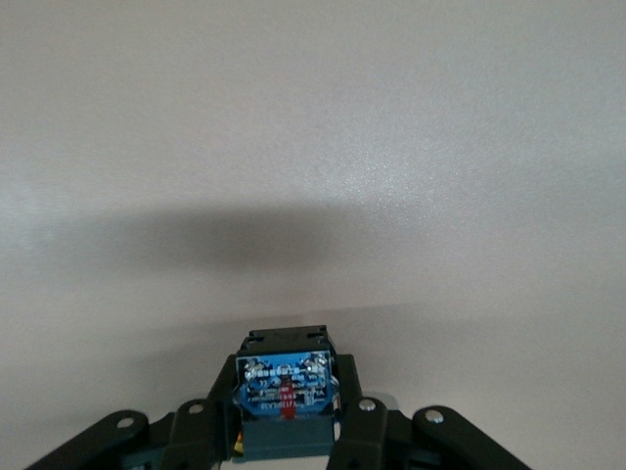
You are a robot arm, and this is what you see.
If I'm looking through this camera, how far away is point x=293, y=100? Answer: About 0.180 m from the camera.
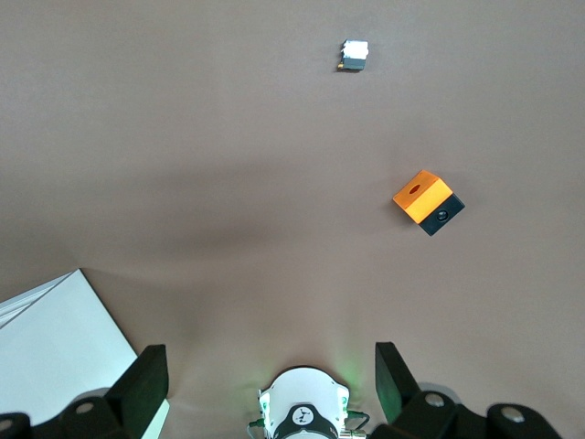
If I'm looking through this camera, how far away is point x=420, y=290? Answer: About 0.678 m from the camera.
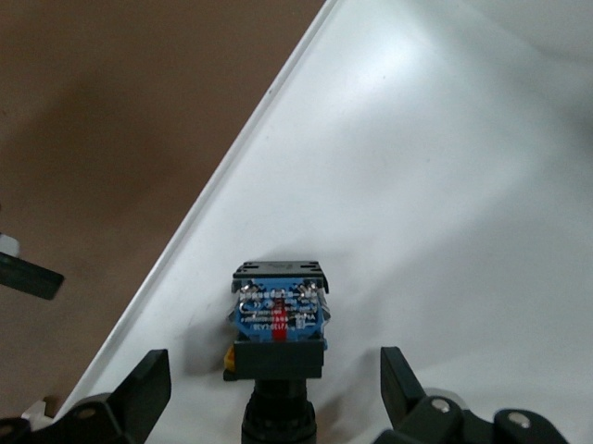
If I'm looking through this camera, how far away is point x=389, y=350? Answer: About 0.141 m from the camera.
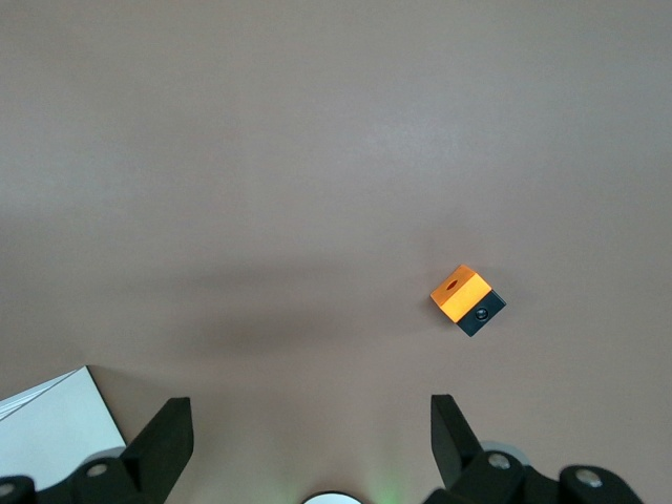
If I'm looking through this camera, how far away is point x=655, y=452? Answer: About 0.684 m from the camera.
